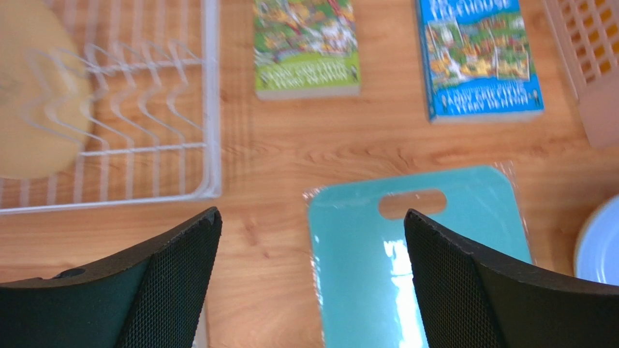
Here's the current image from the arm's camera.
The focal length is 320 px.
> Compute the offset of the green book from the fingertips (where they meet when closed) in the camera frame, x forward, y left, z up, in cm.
24.5, 0.9, 17.6
